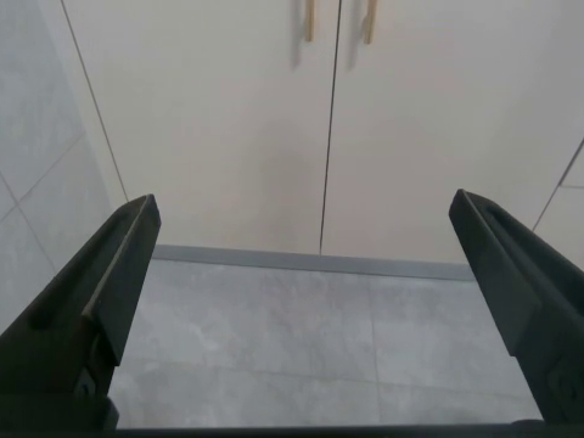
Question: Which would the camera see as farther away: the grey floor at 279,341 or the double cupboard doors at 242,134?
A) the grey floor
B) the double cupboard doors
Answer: A

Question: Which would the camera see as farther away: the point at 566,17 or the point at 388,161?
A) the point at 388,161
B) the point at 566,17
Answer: A

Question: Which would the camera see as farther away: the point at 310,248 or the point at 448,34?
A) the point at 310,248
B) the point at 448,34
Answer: A

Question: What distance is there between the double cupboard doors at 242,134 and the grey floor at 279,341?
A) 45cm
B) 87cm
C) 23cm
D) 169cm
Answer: A

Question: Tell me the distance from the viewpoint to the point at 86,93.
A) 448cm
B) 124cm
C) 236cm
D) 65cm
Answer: D

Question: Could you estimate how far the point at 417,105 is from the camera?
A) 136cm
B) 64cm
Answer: B

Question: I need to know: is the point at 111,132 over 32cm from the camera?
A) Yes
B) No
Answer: A

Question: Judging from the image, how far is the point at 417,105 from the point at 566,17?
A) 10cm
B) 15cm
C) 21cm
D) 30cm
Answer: C

